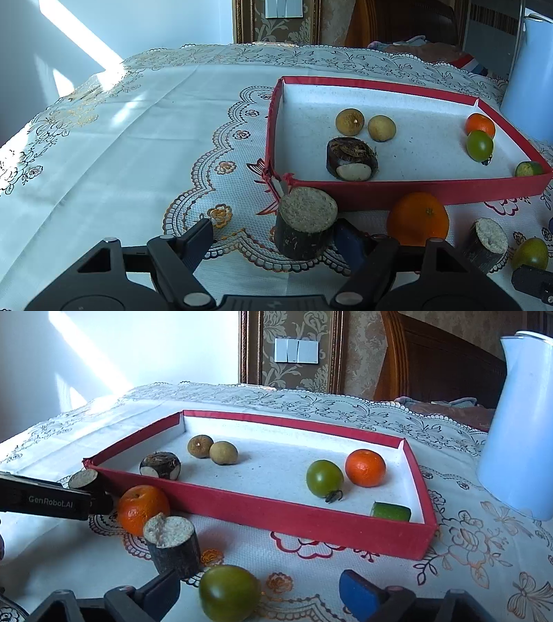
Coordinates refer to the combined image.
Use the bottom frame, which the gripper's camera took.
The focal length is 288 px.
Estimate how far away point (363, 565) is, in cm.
19.3
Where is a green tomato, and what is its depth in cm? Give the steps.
Pixel: (228, 593)
Edges: (199, 597), (260, 590)
Span in the image = √((260 − 199)² + (597 − 590)²) = 61 px
Physical span ≈ 3.3 cm
Distance = focal length × physical span ÷ span in the image = 288 × 3.3 ÷ 61 = 15.6 cm
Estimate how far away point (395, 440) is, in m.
0.32
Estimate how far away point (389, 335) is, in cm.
97.8
